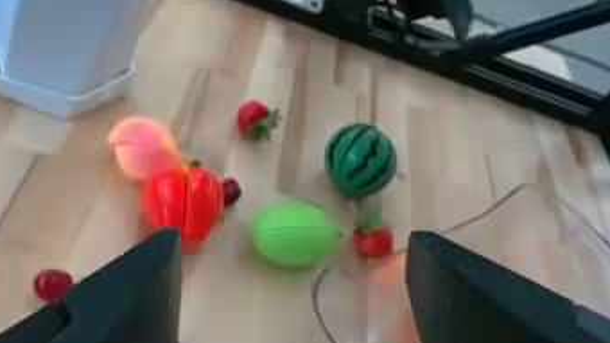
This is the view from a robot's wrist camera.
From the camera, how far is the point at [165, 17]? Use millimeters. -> It's roughly 612 millimeters from the lens.
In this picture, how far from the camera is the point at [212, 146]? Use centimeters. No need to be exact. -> Its depth is about 51 centimeters.
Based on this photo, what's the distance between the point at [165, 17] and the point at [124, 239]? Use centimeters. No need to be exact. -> Just about 30 centimeters.
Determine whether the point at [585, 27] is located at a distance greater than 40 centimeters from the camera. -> Yep
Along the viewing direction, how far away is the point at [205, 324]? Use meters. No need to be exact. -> I'd say 0.39 meters.
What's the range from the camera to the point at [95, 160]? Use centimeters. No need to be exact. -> That's 45 centimeters.
